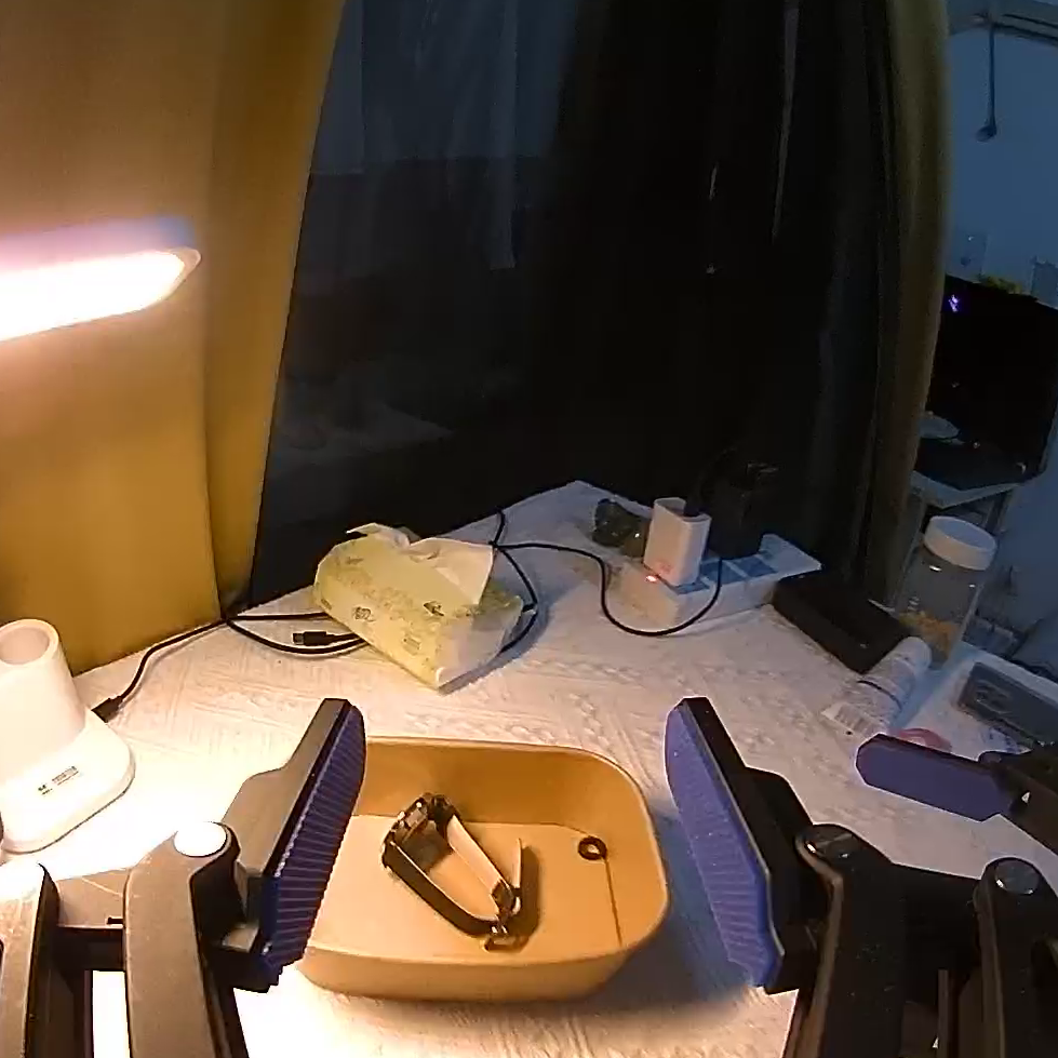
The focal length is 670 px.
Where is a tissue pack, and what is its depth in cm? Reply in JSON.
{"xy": [416, 603], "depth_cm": 40.6}
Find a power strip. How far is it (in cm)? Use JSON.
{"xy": [694, 597], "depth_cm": 50.6}
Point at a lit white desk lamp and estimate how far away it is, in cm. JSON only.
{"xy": [27, 727], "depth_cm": 27.3}
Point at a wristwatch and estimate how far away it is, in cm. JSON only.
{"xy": [465, 868], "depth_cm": 28.6}
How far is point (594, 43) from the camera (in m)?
1.012
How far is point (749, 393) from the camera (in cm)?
104.1
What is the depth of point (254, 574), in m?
0.496
